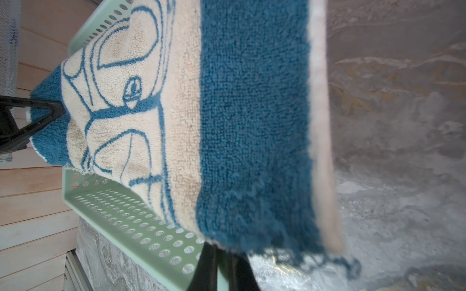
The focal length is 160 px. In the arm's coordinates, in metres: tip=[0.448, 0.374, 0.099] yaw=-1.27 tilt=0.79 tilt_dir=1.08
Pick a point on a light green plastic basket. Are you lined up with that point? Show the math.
Light green plastic basket: pixel (122, 219)
Spot straight below the gripper: (268, 201)
Error right in the image ≈ -0.145 m
Error up in the image ≈ -0.026 m
Image right, in the arm's axes = (cos(yaw), sin(yaw)) = (cos(-1.27), sin(-1.27)) = (0.296, -0.955)
Image up, in the arm's axes = (-sin(yaw), cos(yaw)) = (0.955, 0.296)
Move = error right · image right + error up · image up = -0.145 · (0.296, -0.955) + (-0.026) · (0.955, 0.296) = (-0.068, 0.131) m
Target = tip + move = (0.448, 0.374) + (-0.068, 0.131) = (0.380, 0.505) m
Length of the move = √((-0.068)² + 0.131²) = 0.148 m
Lined up (within 0.02 m)? 0.148 ≥ 0.02, so no
